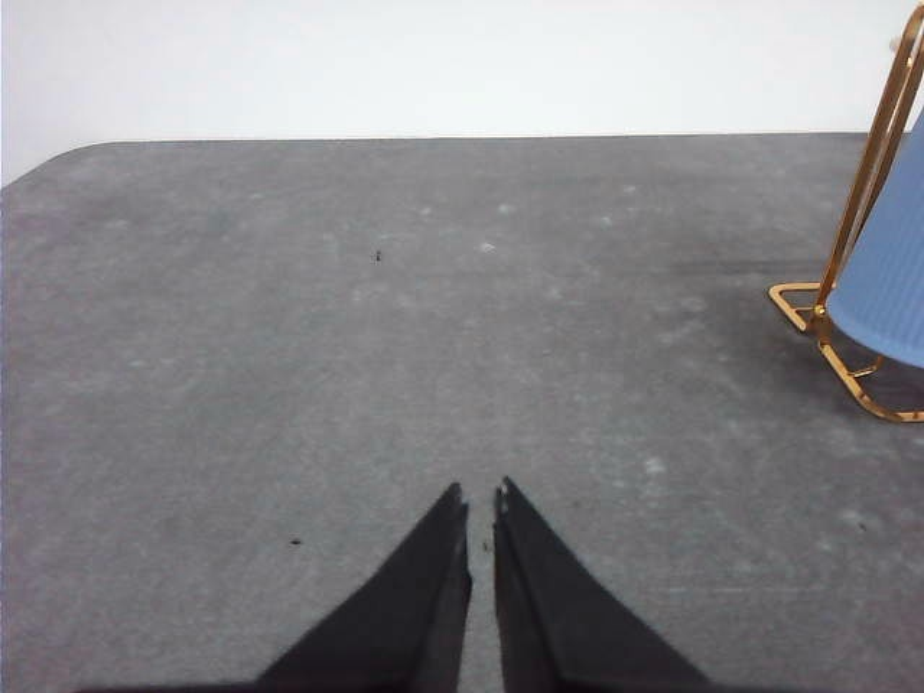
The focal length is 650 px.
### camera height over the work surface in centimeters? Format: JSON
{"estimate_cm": 20.4}

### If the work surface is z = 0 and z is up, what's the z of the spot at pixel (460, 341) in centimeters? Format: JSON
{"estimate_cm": 0.0}

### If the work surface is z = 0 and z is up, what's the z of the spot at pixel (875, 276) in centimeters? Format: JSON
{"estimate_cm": 7.0}

